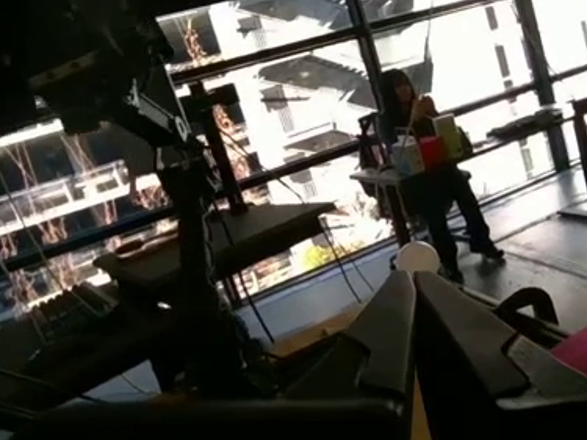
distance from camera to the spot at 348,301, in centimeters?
334.5 cm

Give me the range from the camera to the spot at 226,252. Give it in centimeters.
111.8 cm

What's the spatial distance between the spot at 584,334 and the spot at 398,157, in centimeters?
211.9 cm

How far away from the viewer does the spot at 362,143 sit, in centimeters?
357.6 cm

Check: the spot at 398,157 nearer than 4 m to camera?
yep

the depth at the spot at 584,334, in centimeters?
48.0 cm

